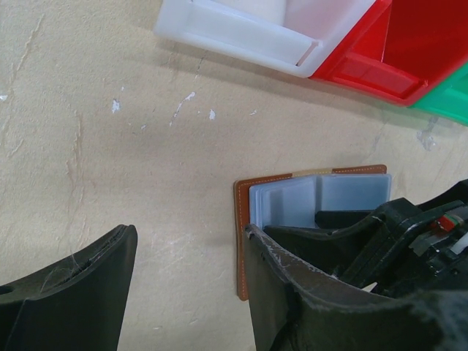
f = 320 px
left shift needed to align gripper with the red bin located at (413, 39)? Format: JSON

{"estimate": false}

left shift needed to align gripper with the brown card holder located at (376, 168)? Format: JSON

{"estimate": false}

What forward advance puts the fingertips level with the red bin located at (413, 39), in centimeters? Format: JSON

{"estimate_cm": 19.5}

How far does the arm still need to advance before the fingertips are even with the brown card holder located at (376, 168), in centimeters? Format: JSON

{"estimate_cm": 13.9}

